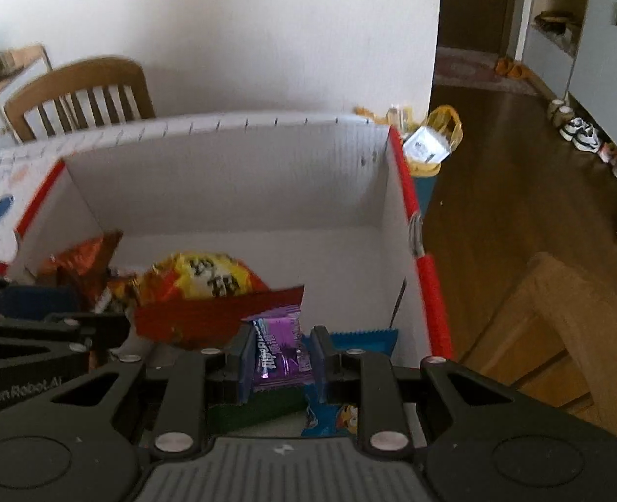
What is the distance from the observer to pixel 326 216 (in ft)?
1.01

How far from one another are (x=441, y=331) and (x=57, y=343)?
0.15 metres

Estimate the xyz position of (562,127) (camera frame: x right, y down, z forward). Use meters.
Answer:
(1.458, -0.688, 1.628)

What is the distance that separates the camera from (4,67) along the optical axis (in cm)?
82.4

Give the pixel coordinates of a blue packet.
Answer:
[335,410]

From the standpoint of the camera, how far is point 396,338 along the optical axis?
0.730 ft

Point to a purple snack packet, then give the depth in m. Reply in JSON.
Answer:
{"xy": [279, 354], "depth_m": 0.131}

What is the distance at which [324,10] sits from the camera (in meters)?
0.87

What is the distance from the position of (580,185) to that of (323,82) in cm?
135.0

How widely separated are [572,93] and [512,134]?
60.3 centimetres

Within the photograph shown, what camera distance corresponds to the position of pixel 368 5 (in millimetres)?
849

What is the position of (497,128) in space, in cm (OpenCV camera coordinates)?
(102.4, -64.6, 170.5)

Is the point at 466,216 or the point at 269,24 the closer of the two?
the point at 269,24

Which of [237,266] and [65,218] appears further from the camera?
[65,218]

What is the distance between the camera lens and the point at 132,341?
0.23 meters

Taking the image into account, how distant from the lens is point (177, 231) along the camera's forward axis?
32.5 cm

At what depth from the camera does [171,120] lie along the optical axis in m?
0.47

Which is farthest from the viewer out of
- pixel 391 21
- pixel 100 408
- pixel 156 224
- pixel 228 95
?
pixel 228 95

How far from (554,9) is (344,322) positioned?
2860mm
